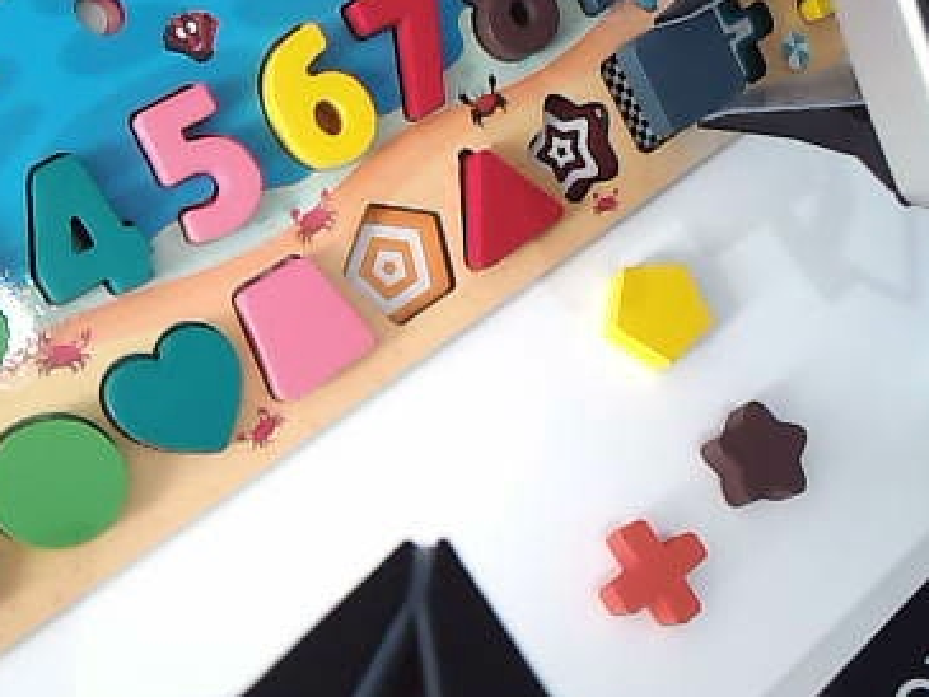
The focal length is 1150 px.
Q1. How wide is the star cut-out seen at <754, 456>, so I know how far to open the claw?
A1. 33 mm

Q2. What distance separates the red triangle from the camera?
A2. 356 mm

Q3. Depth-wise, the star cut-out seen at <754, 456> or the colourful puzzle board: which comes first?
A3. the colourful puzzle board

